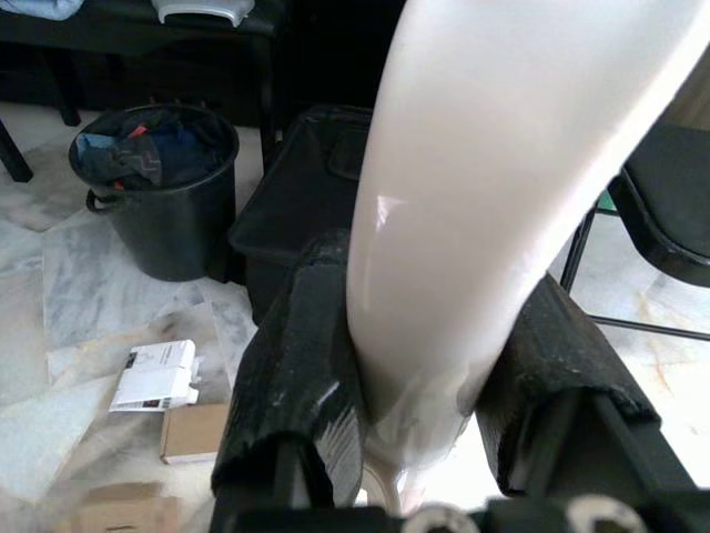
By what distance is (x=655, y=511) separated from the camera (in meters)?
0.06

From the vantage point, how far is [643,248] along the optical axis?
625mm

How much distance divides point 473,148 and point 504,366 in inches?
1.26

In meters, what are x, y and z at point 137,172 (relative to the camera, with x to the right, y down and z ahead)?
(-0.379, -0.148, 0.773)

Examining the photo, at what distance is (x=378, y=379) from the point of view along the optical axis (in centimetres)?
6.2

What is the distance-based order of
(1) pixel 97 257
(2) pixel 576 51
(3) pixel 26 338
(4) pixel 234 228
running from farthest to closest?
(1) pixel 97 257, (3) pixel 26 338, (4) pixel 234 228, (2) pixel 576 51

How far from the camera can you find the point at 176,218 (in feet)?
2.64

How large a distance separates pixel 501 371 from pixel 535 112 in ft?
0.12

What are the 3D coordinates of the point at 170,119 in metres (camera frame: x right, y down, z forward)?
(-0.356, -0.265, 0.857)

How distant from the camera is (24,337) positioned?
0.84 meters

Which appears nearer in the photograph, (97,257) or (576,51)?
(576,51)

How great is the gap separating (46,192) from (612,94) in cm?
130.6

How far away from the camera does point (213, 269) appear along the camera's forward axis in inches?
37.17

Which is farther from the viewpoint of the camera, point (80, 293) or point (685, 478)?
point (80, 293)

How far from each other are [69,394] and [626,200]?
976 millimetres

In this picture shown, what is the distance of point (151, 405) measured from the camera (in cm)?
74.8

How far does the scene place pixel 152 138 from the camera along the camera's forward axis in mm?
813

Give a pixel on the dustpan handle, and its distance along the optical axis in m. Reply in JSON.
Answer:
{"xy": [487, 190], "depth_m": 0.068}
